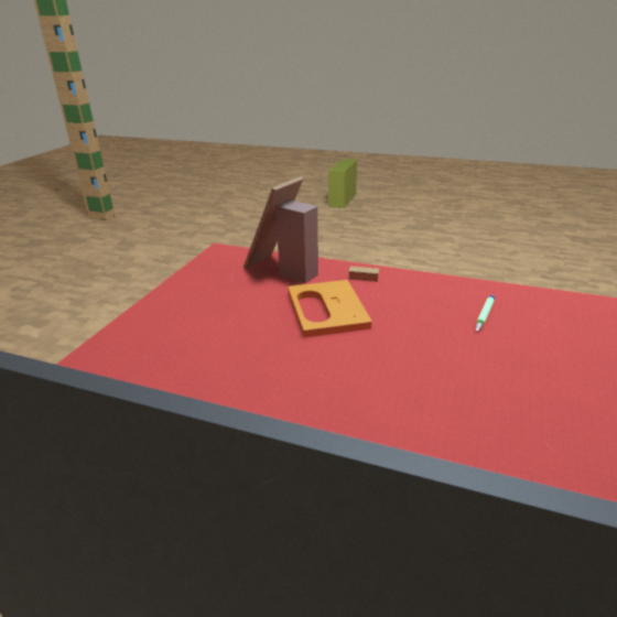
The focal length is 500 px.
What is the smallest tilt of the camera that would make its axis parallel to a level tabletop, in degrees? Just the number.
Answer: 31
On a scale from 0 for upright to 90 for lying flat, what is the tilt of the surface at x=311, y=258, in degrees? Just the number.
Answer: 0
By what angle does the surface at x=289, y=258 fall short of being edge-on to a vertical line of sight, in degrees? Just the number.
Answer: 0
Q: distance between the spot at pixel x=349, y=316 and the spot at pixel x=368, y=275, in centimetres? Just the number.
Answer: 17.3
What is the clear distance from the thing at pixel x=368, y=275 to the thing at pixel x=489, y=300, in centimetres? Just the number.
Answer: 21.7
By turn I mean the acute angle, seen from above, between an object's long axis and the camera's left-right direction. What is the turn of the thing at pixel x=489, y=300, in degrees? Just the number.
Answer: 62
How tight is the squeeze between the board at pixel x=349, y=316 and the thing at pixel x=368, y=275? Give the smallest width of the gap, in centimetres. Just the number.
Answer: 3.3
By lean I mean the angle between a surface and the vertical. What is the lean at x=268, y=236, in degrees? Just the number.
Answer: 27
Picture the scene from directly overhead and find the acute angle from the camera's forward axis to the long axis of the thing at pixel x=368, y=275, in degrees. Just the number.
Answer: 75
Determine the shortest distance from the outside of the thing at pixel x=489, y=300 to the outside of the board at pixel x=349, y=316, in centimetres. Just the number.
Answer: 17.9
